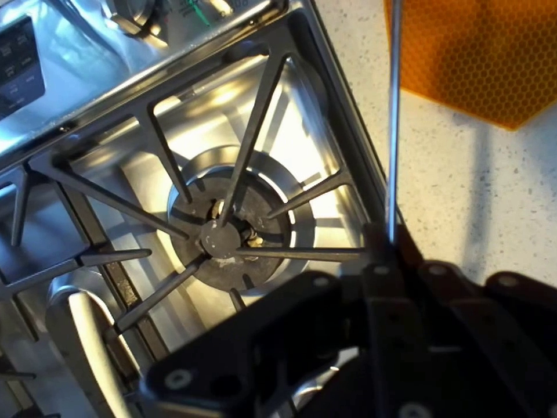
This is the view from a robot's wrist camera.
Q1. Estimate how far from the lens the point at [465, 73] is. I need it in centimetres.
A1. 31.5

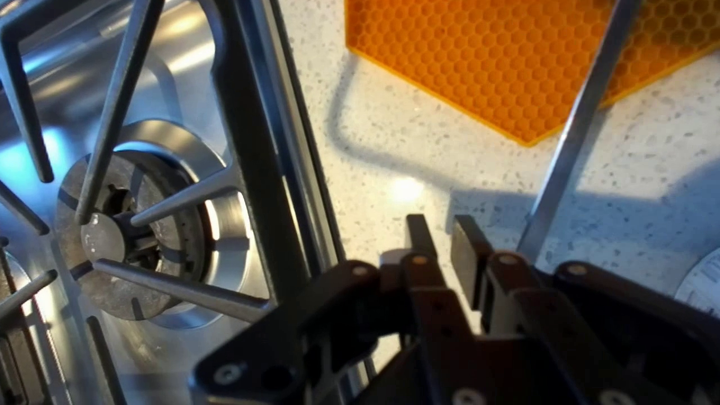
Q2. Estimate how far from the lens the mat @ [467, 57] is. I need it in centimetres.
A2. 18.4

